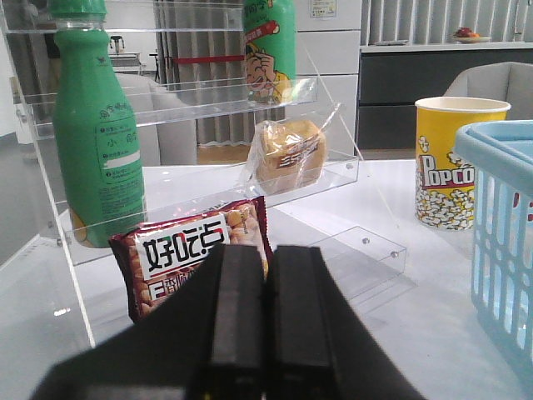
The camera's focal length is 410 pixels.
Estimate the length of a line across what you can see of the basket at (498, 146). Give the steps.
True size ≈ 20.1 cm
Edges: (493, 122), (493, 340)
Size in the image = 340 - 122 = 218 px
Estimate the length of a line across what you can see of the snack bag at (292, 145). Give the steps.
True size ≈ 8.6 cm
Edges: (255, 134), (327, 156)
Size in the image = √((327 - 255)² + (156 - 134)²) = 75 px
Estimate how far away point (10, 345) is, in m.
0.389
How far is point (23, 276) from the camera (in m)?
0.504
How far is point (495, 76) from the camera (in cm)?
159.6
